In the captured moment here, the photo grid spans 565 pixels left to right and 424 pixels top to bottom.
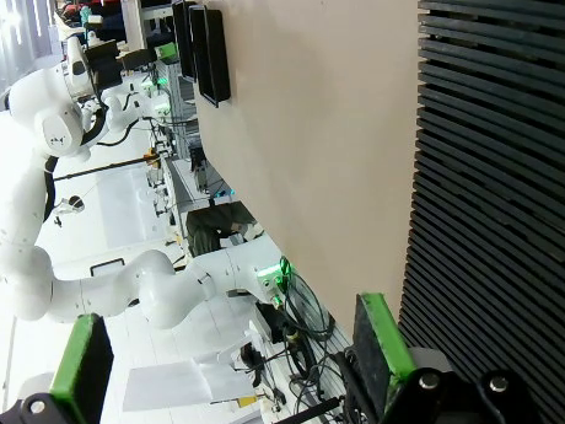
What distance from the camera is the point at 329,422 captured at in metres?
1.098

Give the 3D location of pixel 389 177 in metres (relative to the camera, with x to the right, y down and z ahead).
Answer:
(0.095, -0.030, 0.382)

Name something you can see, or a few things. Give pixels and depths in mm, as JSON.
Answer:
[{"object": "long black ribbed rack", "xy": [527, 138], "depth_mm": 210}]

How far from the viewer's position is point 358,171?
1.416 feet

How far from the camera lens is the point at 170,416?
2960 mm

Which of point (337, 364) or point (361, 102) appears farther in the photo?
point (337, 364)

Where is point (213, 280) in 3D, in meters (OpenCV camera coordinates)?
(-0.170, 0.171, 1.082)

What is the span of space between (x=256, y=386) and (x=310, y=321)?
0.476m

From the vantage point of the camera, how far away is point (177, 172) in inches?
119.33

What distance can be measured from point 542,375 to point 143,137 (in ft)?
10.246

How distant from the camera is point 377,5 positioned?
329 mm

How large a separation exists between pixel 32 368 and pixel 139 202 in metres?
1.818

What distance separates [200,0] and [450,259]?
76.7 centimetres

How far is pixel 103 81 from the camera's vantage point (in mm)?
770

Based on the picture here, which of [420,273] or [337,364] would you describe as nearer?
[420,273]

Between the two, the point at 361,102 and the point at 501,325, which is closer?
the point at 501,325

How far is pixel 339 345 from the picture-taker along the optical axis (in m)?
0.971

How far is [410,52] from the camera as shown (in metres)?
0.310
